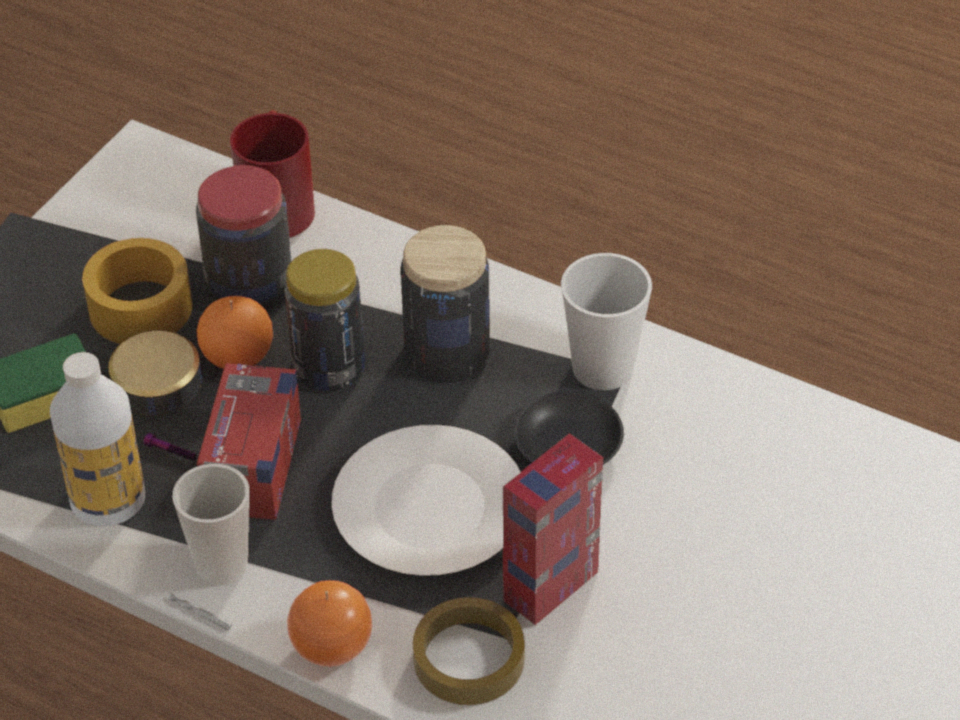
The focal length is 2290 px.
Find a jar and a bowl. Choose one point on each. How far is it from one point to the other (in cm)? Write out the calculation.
Jar: at (445, 302), depth ≈ 210.1 cm
Bowl: at (565, 419), depth ≈ 214.3 cm
Offset in the image plane ≈ 15.6 cm
Depth offset = 214.3 − 210.1 = 4.2 cm
Total distance = √(offset in the image plane² + depth offset²) = √(15.6² + 4.2²) = 16.2 cm
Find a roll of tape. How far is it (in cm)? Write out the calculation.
Position in the image: (129, 269)
Opposite edges: (86, 298), (188, 278)
Size in the image = √((188 − 86)² + (298 − 278)²) = 104 px
True size ≈ 9.9 cm
Distance from the camera = focal length × true size / size in the image = 2290 × 9.9 / 104 = 218.0 cm
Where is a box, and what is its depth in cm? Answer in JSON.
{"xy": [551, 528], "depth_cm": 190.8}
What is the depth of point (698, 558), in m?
2.035
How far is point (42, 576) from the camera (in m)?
3.071
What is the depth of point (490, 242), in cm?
350.4
